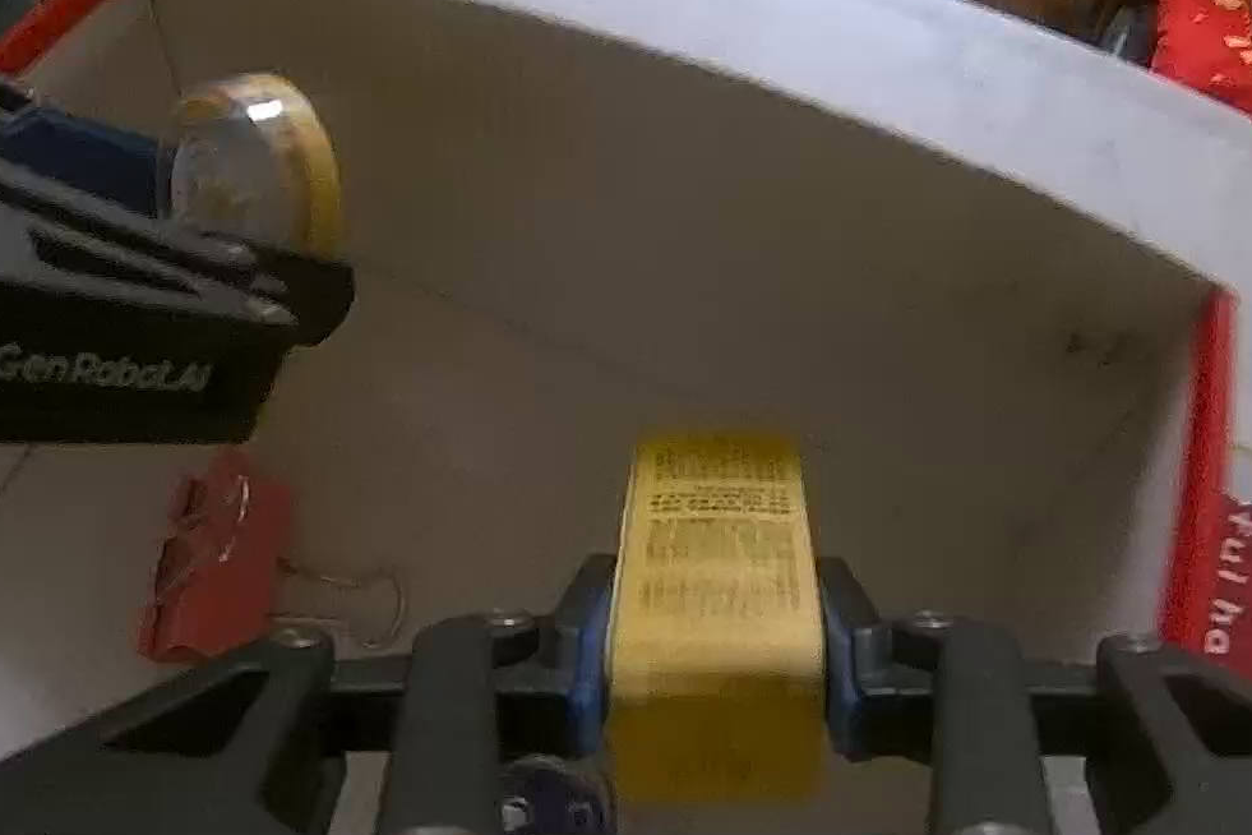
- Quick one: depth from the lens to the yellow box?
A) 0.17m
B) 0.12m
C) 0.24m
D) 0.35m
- B
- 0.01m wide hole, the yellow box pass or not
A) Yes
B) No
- B
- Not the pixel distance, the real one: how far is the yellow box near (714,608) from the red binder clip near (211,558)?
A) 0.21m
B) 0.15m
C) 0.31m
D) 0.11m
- B
